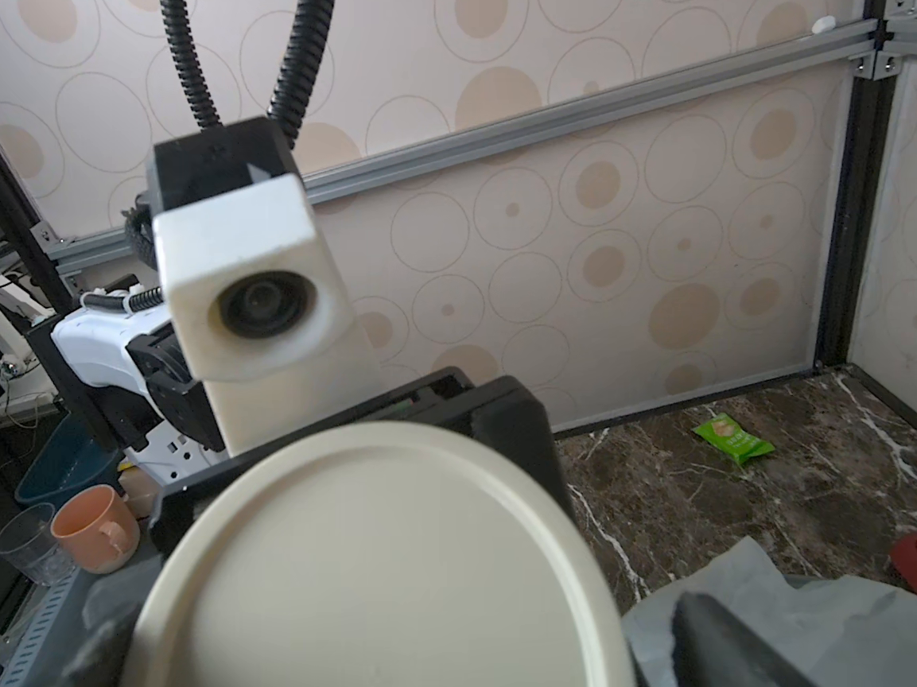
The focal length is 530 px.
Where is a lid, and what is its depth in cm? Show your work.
Pixel: (378, 642)
Edge pixels: (141, 612), (616, 612)
Apparent size = 616 - 141 = 475 px
Actual size ≈ 7.9 cm
Depth = focal length · actual size / apparent size = 530 · 7.9 / 475 = 8.8 cm
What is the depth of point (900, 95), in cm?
62.2
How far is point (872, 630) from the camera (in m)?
0.255
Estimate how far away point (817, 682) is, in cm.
26.4
